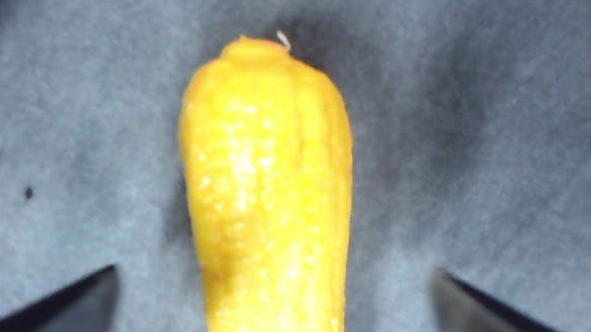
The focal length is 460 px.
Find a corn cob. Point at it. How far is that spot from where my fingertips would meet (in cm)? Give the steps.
Where the fingertips would meet: at (282, 277), depth ≈ 13.4 cm
Corn cob: at (270, 241), depth ≈ 10.6 cm
Forward = object depth - fingertip depth = 10.6 - 13.4 = -2.8 cm
Right of the fingertips ≈ -0.3 cm
Down from the fingertips ≈ -1.4 cm
Straight-line distance = √(forward² + right² + down²) = √((-2.8)² + (-0.3)² + (-1.4)²) = 3.1 cm
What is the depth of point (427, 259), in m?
0.147
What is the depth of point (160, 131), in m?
0.141
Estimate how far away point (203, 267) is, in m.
0.115
